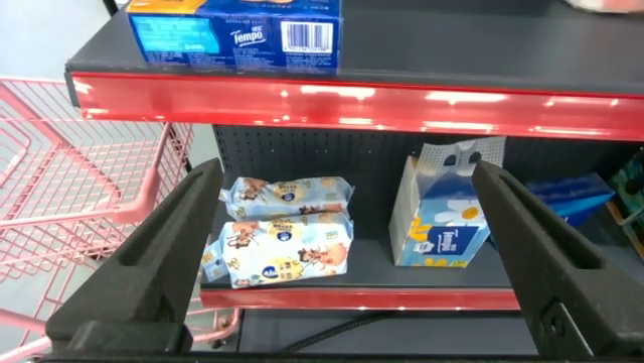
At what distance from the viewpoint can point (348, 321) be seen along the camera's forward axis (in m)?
0.957

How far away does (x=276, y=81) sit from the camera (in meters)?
0.277

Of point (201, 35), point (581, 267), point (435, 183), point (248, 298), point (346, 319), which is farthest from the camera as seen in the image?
point (346, 319)

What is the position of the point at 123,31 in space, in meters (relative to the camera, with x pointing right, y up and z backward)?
(-0.204, 0.153, -0.335)

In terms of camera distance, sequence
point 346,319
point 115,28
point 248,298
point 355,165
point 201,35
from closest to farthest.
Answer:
point 201,35, point 115,28, point 248,298, point 355,165, point 346,319

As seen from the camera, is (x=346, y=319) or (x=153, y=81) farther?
(x=346, y=319)

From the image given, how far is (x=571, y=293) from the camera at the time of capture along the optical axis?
0.248 feet

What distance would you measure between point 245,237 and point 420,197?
283mm

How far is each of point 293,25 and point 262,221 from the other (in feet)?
1.254

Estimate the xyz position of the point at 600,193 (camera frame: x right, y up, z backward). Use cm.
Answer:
(47.4, -1.8, -57.3)

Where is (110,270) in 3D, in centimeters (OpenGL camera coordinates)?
(-4.9, -2.0, -7.6)

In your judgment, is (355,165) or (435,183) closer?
(435,183)

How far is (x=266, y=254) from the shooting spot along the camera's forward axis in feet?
1.772

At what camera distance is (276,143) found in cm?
74.7

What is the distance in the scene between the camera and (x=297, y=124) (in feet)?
0.951

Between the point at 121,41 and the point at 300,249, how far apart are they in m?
0.366

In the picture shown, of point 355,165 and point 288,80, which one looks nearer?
point 288,80

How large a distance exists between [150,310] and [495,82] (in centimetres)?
30.7

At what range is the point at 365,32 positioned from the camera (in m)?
0.342

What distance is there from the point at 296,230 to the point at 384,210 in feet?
0.791

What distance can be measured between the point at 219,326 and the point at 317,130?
2.086 ft

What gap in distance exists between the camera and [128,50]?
0.303 m

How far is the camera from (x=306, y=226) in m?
0.566
